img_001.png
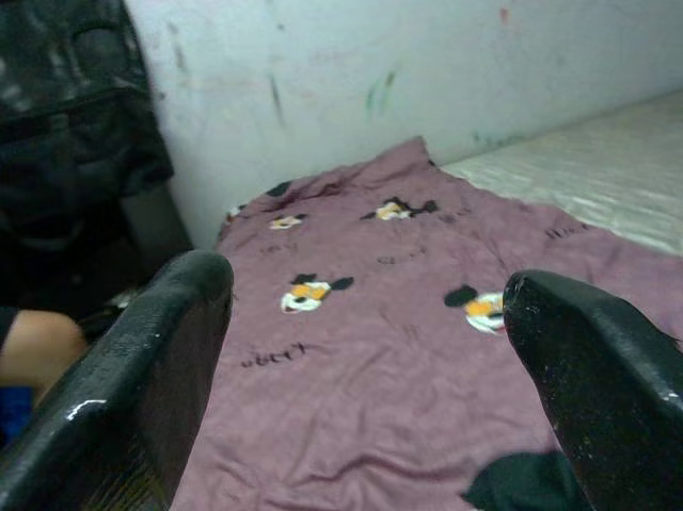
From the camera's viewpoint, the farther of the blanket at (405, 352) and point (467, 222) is point (467, 222).
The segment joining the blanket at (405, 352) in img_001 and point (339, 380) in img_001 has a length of 95 millimetres.
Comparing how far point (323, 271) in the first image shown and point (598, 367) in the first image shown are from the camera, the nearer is point (598, 367) in the first image shown.
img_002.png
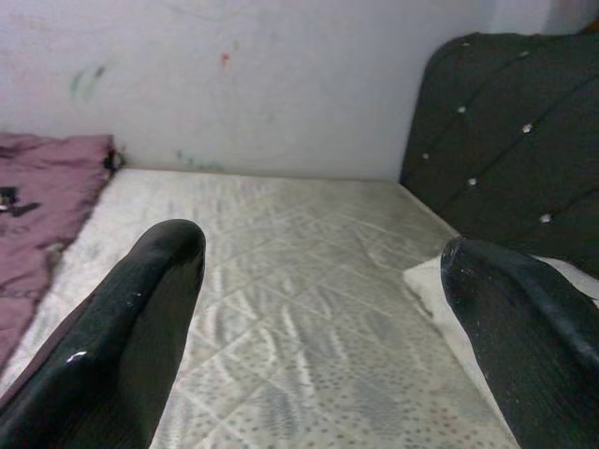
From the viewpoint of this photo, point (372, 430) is 549 millimetres away.
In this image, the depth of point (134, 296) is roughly 67 millimetres.
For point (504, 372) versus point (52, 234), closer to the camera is point (504, 372).
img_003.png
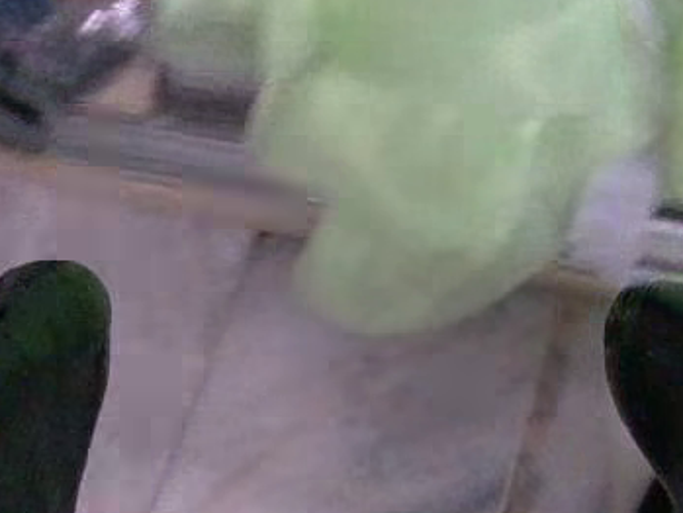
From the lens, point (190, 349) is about 743 millimetres away.
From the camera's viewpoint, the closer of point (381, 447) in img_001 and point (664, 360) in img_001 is point (664, 360) in img_001.
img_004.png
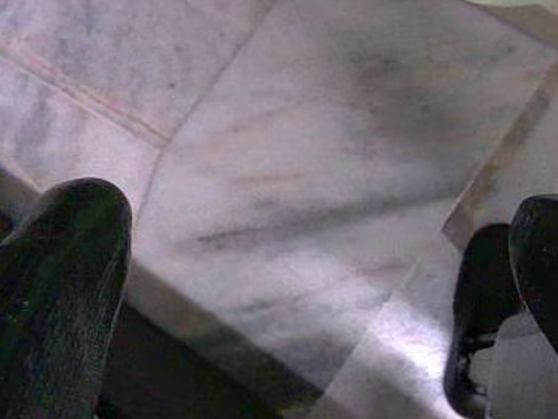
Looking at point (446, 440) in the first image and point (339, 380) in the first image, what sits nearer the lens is point (446, 440) in the first image.
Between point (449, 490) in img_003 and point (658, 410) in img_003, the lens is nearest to point (658, 410) in img_003.
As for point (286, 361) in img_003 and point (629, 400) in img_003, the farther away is point (286, 361) in img_003.
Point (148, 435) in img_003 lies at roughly 744 millimetres from the camera.
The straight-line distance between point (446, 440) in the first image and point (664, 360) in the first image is 397 millimetres.
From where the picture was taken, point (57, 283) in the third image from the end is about 737 millimetres away.
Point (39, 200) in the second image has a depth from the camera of 990 millimetres.
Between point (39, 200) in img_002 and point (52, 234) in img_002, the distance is 204 millimetres.
